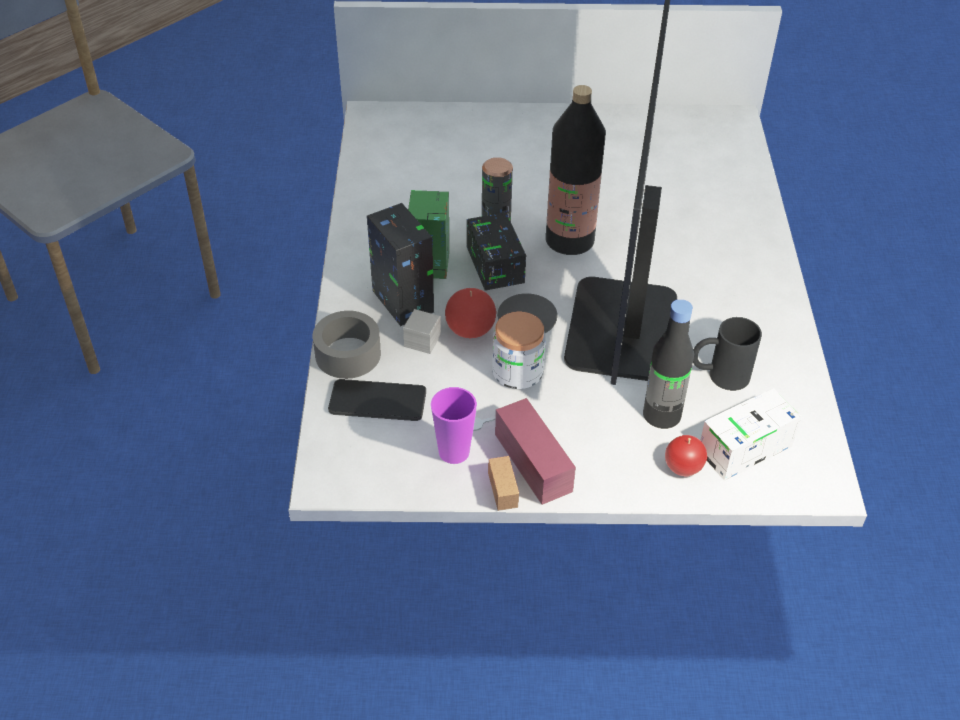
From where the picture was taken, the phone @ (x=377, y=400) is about 1.8 m away.
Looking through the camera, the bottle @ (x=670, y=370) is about 1.7 m away.
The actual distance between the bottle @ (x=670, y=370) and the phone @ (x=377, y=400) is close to 0.5 m.
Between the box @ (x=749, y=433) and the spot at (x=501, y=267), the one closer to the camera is the box @ (x=749, y=433).
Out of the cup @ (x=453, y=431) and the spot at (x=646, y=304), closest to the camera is the cup @ (x=453, y=431).
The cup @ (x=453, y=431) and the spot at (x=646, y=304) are 0.5 m apart.
